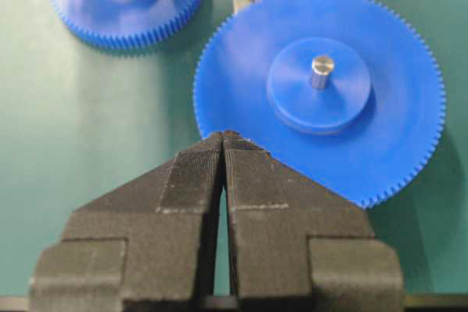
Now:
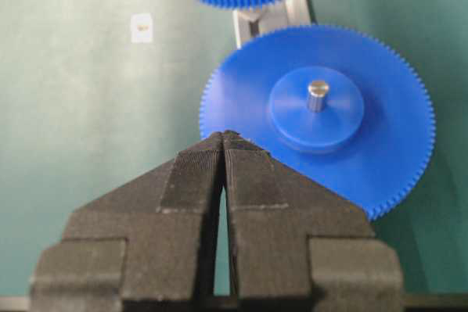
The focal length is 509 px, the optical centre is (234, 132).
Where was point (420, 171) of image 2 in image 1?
[427, 155]
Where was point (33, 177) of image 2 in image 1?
[16, 150]
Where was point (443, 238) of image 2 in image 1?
[446, 220]
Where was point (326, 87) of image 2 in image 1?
[331, 65]
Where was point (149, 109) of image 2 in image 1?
[139, 77]
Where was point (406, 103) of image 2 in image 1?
[415, 80]
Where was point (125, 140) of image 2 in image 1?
[113, 111]
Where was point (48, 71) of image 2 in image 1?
[29, 33]
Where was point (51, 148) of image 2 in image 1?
[34, 119]
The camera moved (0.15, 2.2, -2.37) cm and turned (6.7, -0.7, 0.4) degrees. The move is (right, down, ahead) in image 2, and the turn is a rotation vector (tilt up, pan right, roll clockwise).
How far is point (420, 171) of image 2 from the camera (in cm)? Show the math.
In image 1: (427, 155)
Lens distortion: small
With the camera's turn undone = (427, 155) rotated by (-6.7, 0.7, -0.4) degrees = (437, 214)
Disparity in y = 214 - 171 = 43 px
Pixels from centre = 214 - 132 = 82 px
Depth = (focal length * move down - pixels from centre * move ahead) / disparity = (509 * 2.2 - 82 * (-2.37)) / 43 = (1119.8 - (-194.34)) / 43 = 1314.14 / 43 = 30.6 cm
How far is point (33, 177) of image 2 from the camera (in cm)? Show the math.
In image 1: (16, 150)
Lens distortion: small
With the camera's turn undone = (16, 150) rotated by (-6.7, 0.7, -0.4) degrees = (21, 211)
Disparity in y = 211 - 177 = 34 px
Pixels from centre = 211 - 132 = 79 px
Depth = (focal length * move down - pixels from centre * move ahead) / disparity = (509 * 2.2 - 79 * (-2.37)) / 34 = (1119.8 - (-187.23)) / 34 = 1307.03 / 34 = 38.4 cm
